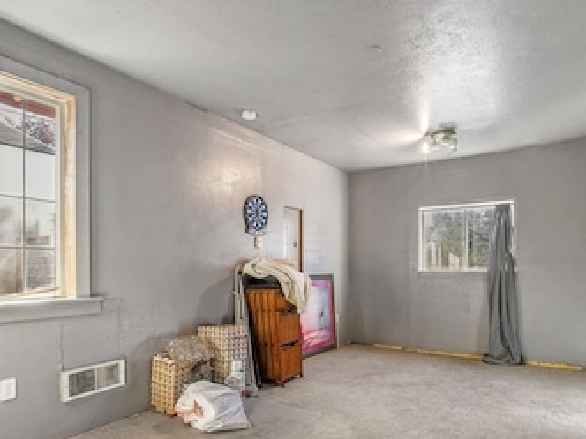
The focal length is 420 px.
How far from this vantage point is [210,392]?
2.90 meters

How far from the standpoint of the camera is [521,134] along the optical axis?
4.38 meters

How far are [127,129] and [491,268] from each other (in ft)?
13.7

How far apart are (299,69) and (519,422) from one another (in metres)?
2.99

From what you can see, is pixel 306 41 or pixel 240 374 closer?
pixel 306 41

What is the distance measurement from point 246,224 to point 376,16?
2.43m

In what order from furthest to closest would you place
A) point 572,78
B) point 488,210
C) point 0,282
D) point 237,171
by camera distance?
point 488,210, point 237,171, point 572,78, point 0,282

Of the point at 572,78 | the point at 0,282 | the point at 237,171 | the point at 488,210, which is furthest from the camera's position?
the point at 488,210

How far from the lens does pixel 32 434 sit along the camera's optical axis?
2.49 metres

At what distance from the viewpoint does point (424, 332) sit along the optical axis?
536cm

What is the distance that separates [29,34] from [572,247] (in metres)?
5.24

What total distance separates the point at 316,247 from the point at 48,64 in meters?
3.49

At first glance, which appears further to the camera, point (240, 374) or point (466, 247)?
point (466, 247)

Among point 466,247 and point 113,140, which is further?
point 466,247

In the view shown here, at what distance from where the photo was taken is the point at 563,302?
4459mm

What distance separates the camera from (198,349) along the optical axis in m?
3.30

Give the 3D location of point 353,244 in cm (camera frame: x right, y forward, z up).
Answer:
(92, 609, -40)

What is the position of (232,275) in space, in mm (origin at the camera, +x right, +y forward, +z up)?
(-576, 4076, -580)

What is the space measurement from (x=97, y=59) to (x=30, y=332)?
1860 mm

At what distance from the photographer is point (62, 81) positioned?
2872 millimetres

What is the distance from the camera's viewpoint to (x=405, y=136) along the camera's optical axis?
14.8ft

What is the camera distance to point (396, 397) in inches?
135

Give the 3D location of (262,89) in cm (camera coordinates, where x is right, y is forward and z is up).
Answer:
(-23, 345, 101)
